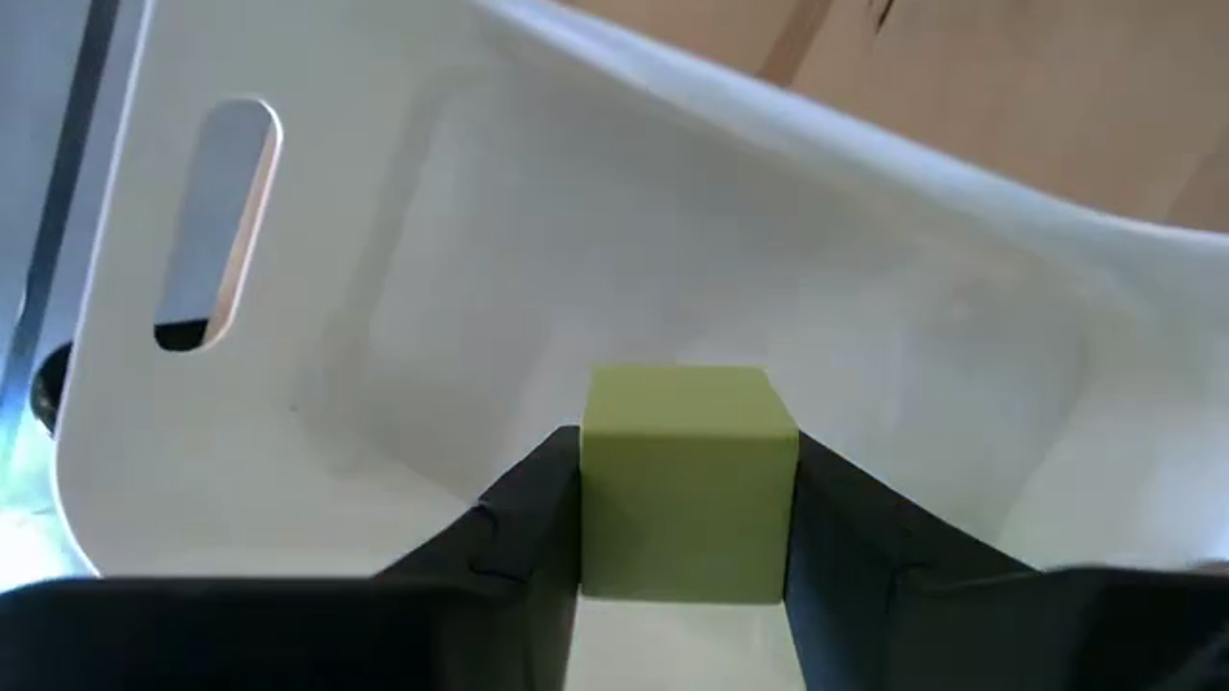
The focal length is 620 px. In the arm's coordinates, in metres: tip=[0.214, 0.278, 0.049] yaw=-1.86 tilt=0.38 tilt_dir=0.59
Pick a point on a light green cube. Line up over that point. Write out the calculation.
Light green cube: at (686, 486)
Where the gripper would land: (676, 459)
Gap right in the picture ~ 0.006 m
Gap up in the picture ~ 0.003 m
Picture right, in the arm's axes = (cos(yaw), sin(yaw)) = (cos(-1.86), sin(-1.86)) = (-0.285, -0.958)
Picture up, in the arm's axes = (-sin(yaw), cos(yaw)) = (0.958, -0.285)
Move = gap right * picture right + gap up * picture up = 0.006 * (-0.285, -0.958) + 0.003 * (0.958, -0.285) = (0.001, -0.007) m
New position = tip + move = (0.214, 0.278) + (0.001, -0.007) = (0.215, 0.271) m
Distance to move = sqrt(0.001**2 + (-0.007)**2) = 0.007 m
Lined up already (within 0.02 m)? 0.007 < 0.02, so yes
